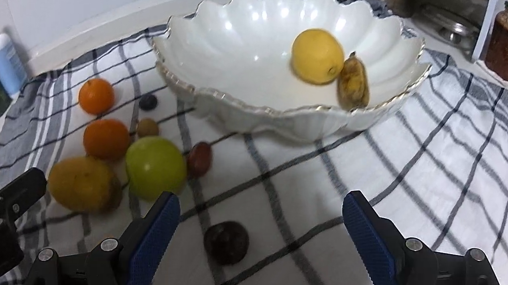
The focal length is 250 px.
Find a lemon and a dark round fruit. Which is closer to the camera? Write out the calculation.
Lemon: at (316, 52), depth ≈ 22.7 cm
Dark round fruit: at (227, 238), depth ≈ 13.6 cm
Compare the depths: 13.6 < 22.7
Closer: dark round fruit
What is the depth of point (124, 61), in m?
0.343
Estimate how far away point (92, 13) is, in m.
0.371
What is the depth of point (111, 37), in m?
0.411
